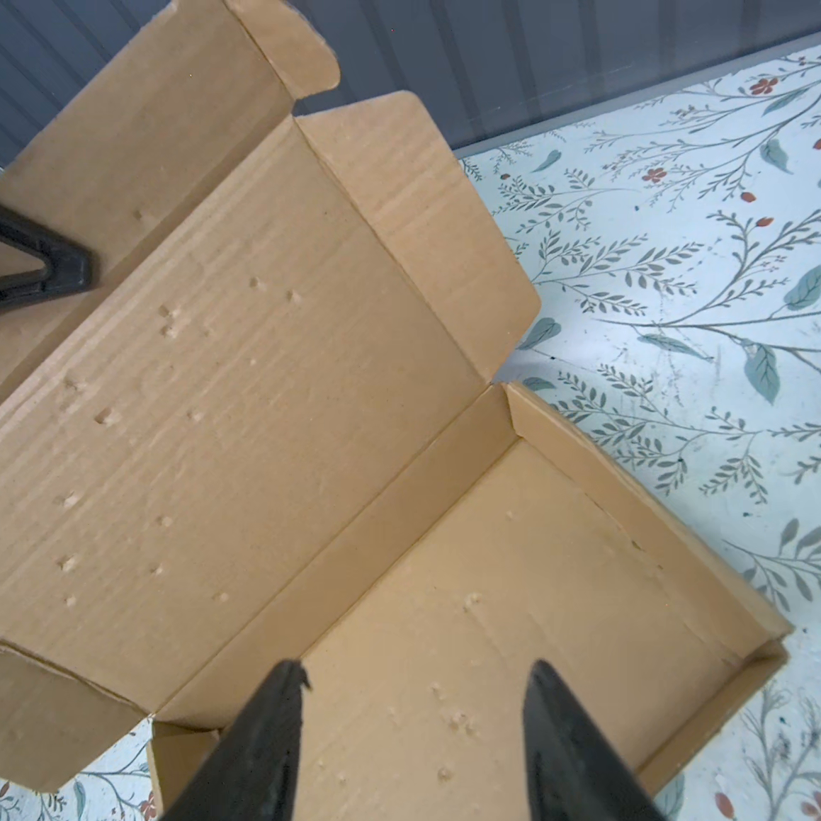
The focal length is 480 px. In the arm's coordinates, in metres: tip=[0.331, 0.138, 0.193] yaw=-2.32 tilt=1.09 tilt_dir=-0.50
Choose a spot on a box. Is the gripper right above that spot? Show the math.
Box: pixel (142, 488)
Going straight down, the gripper lands at: (565, 717)
Offset right in the picture ≈ -0.162 m
Offset up in the picture ≈ 0.089 m
Picture right, in the arm's axes = (cos(yaw), sin(yaw)) = (cos(-2.32), sin(-2.32)) = (-0.681, -0.732)
Picture up, in the arm's axes = (-sin(yaw), cos(yaw)) = (0.732, -0.681)
Move = offset right × picture right + offset up × picture up = -0.162 × (-0.681, -0.732) + 0.089 × (0.732, -0.681) = (0.175, 0.058) m
New position = tip + move = (0.331, 0.138) + (0.175, 0.058) = (0.506, 0.196) m
Distance to move = √(0.175² + 0.058²) = 0.184 m
Lined up (within 0.02 m)? 0.184 ≥ 0.02, so no
